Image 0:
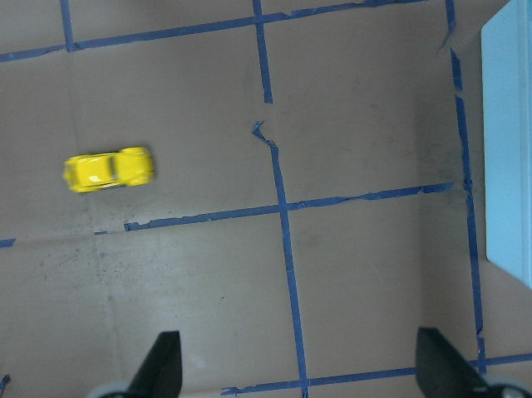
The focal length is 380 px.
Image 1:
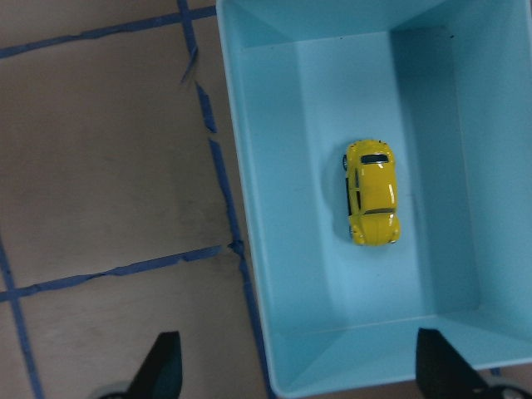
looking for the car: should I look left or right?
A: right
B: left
A

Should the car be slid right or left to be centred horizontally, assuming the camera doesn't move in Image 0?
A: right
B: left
A

